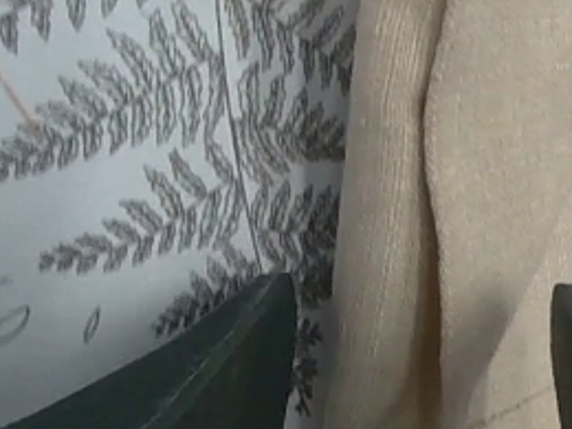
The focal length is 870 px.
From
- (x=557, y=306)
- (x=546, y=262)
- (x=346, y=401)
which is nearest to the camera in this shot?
(x=557, y=306)

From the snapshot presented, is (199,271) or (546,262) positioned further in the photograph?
(546,262)

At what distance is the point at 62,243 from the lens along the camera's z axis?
0.457 ft

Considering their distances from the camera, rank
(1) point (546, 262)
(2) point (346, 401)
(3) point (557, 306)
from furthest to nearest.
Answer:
(1) point (546, 262) > (2) point (346, 401) > (3) point (557, 306)

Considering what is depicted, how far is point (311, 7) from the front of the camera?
15.6 centimetres

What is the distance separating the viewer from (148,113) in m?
0.14

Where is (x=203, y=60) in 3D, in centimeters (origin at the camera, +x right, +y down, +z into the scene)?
(-1.3, -2.6, 14.8)

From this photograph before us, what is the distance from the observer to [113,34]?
14.1cm

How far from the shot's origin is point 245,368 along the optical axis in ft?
0.37

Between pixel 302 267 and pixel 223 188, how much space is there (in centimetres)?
2.1

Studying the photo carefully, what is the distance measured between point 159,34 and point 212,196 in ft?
0.09

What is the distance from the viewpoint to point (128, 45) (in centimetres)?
14.2

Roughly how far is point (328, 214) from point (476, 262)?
29mm

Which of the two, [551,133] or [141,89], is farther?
[551,133]

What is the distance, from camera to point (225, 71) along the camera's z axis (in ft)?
0.49

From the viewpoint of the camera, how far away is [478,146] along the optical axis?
0.15m

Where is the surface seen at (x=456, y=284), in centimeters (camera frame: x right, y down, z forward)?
(3.2, 1.3, 15.8)

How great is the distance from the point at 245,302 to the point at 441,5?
0.186ft

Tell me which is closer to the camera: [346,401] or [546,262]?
[346,401]

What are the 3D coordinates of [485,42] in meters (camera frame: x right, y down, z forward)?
(0.034, -0.030, 0.146)

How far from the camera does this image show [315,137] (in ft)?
0.52

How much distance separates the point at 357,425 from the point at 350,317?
2.1cm
